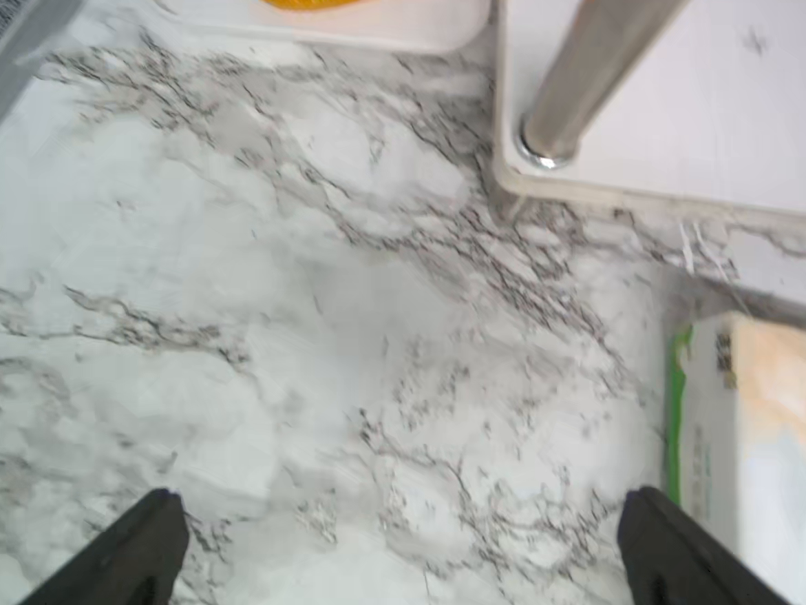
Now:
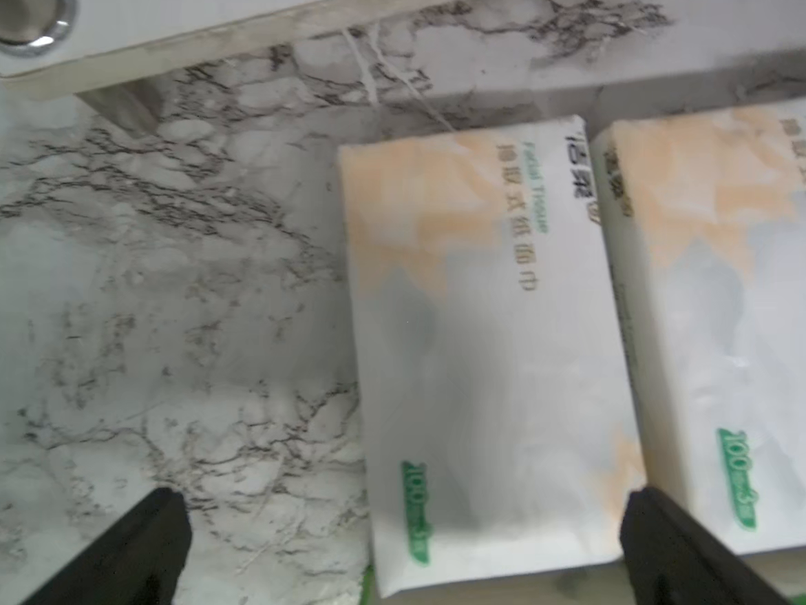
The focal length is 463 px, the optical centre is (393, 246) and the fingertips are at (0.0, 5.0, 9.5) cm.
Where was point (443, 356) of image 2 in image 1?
out of view
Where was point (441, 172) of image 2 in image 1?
out of view
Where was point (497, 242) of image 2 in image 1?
out of view
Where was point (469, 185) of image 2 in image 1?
out of view
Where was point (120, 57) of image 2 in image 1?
[601, 191]
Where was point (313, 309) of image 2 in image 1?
[618, 421]
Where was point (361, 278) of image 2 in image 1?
[753, 426]
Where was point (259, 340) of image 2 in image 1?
[569, 431]
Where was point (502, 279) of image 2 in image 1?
out of view
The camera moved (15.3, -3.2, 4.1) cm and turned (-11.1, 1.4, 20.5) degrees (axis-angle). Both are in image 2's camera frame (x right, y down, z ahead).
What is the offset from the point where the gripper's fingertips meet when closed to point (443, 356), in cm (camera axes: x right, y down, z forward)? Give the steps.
In image 1: out of view, so can't triangulate
Estimated depth ≈ 14.1 cm
Right of the camera ≈ 1.5 cm
Down from the camera ≈ 3.1 cm
From the fingertips = (right, down, depth) - fingertips = (1.5, 3.1, 14.1) - (0.0, 5.0, 9.5) = (1.5, -1.9, 4.6) cm
Would the fingertips close on that exact spot? no
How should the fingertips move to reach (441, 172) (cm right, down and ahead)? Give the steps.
In image 1: out of view, so can't triangulate
Estimated depth ≈ 15.1 cm
Right of the camera = (x - centre x) * depth / focal length = (441 - 393) * 15.1 / 463 = 1.6 cm
Down from the camera = (y - centre y) * depth / focal length = (172 - 246) * 15.1 / 463 = -2.4 cm
From the fingertips = (right, down, depth) - fingertips = (1.6, -2.4, 15.1) - (0.0, 5.0, 9.5) = (1.6, -7.4, 5.6) cm
Would the fingertips close on that exact spot? no
